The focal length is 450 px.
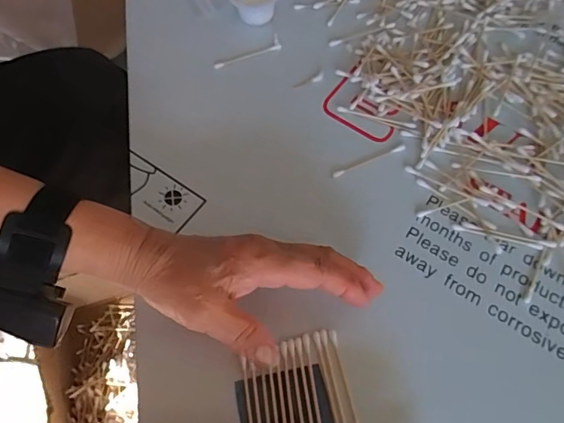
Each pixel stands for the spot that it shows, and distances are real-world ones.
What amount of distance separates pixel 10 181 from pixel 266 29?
0.29 meters

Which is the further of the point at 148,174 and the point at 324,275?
the point at 148,174

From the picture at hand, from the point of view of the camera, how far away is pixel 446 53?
44.7cm

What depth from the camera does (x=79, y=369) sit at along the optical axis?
0.69m

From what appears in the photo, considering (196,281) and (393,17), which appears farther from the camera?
(393,17)

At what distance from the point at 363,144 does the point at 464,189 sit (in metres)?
0.09

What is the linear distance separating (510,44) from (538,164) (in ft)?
0.50

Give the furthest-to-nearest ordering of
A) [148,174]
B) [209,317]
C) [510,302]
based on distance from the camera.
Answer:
1. [148,174]
2. [510,302]
3. [209,317]

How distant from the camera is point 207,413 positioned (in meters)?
0.30

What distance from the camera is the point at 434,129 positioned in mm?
402

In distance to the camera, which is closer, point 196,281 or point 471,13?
point 196,281

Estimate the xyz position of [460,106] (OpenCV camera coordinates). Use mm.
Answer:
(164, -96, 414)

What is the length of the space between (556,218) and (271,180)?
9.31 inches

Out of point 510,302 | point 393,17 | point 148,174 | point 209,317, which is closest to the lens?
point 209,317

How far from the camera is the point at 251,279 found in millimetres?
267

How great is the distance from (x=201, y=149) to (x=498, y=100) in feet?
0.92

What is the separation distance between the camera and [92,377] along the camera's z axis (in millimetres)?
652

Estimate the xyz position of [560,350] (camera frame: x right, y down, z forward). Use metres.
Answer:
(0.202, 0.101, 0.328)

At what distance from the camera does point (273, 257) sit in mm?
271

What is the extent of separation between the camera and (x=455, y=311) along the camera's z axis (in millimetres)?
340

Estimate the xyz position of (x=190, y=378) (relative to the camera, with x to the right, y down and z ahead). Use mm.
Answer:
(-62, 113, 307)

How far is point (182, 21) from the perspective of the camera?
47.4cm

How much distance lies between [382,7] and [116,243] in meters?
0.38
